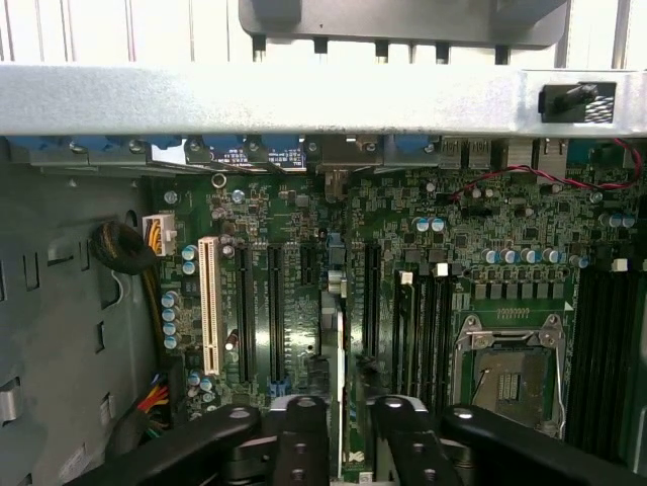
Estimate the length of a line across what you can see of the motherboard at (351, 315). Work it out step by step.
Actual size ≈ 30.8 cm
Edge pixels: (164, 326), (636, 299)
Apparent size = √((636 − 164)² + (326 − 299)²) = 473 px
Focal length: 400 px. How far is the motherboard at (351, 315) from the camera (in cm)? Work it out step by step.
Depth = focal length × actual size / apparent size = 400 × 30.8 / 473 = 26.0 cm
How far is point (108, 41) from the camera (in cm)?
24.5
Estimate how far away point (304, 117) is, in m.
0.097
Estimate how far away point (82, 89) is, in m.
0.094
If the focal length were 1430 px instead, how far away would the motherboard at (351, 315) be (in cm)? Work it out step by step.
Depth = focal length × actual size / apparent size = 1430 × 30.8 / 473 = 93.1 cm
